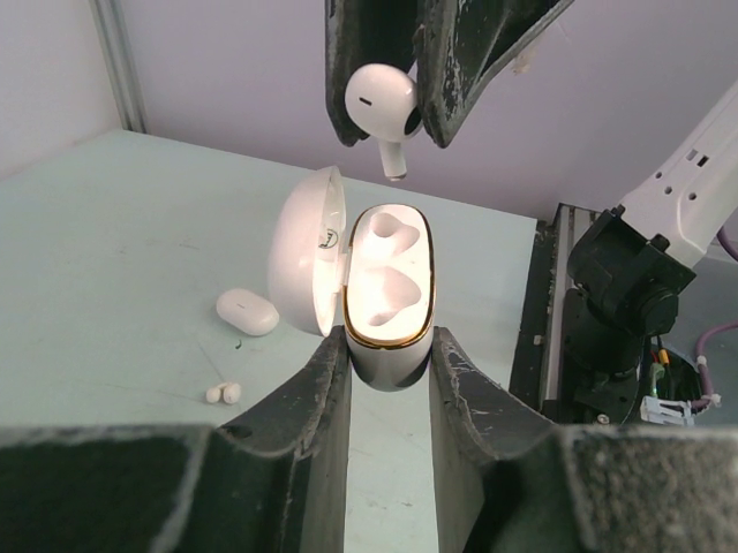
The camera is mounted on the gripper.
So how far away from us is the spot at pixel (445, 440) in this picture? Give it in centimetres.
Somewhere near 9.4 cm.
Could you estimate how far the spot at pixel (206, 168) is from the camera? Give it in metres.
Estimated at 0.754 m.
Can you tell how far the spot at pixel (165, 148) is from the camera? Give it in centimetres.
Somewhere near 80.3 cm.
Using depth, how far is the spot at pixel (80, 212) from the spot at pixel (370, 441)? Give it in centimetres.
49.0 cm
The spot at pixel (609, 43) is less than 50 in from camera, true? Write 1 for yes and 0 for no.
1
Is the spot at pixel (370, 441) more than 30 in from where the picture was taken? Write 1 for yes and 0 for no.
0
